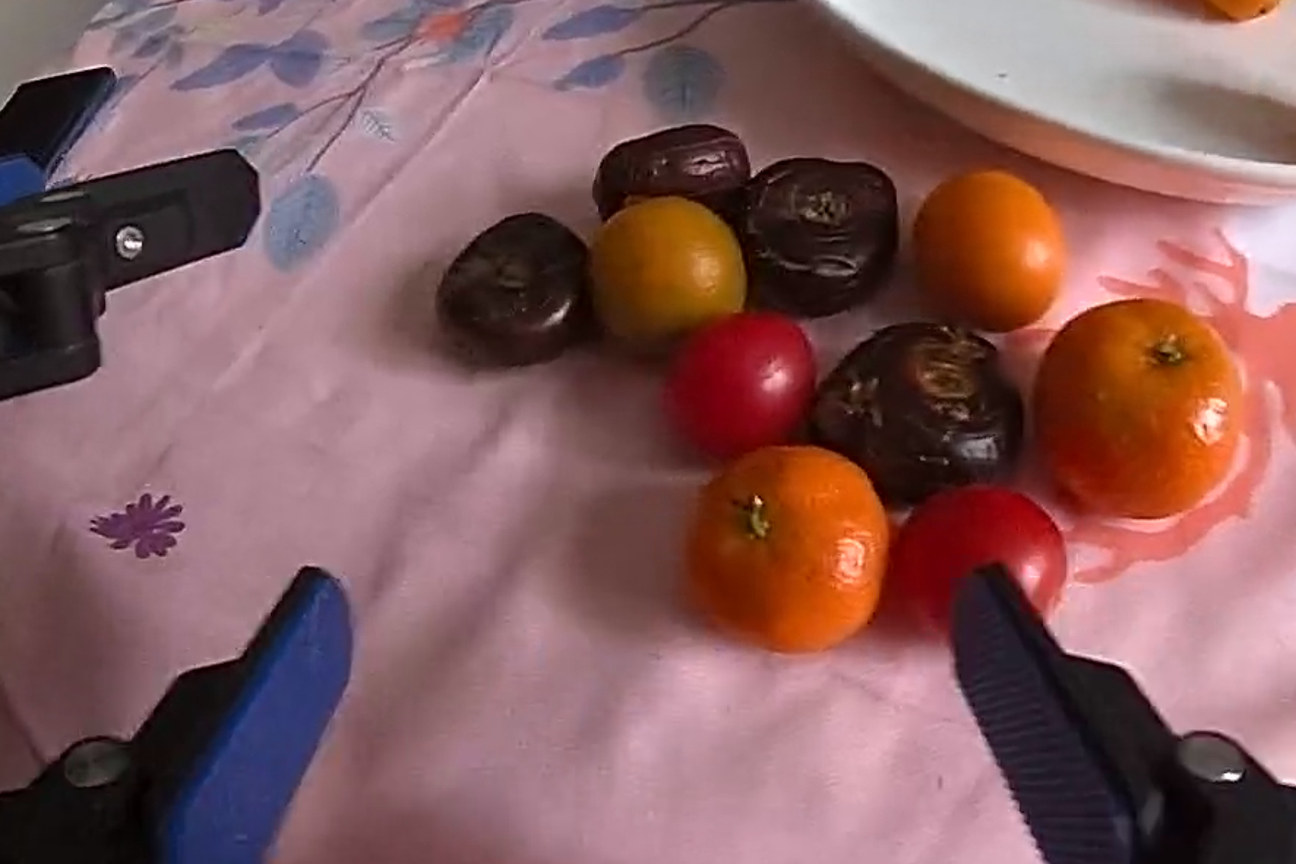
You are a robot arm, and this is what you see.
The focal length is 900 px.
Horizontally speaking, does the red tomato at (x=977, y=541) need to move left or right to be in the middle of the image?
(A) left (B) right
Answer: A
If the fingers spread to 7 centimetres, is the mandarin narrow enough for them?
(A) No (B) Yes
Answer: B
In the wrist camera's frame, what's the left/right, up/down and forward/back translation from the red tomato at (x=977, y=541) to the mandarin at (x=787, y=548)?
(A) 3 centimetres to the right, 0 centimetres down, 0 centimetres forward (B) 3 centimetres to the left, 0 centimetres down, 0 centimetres forward
Answer: B
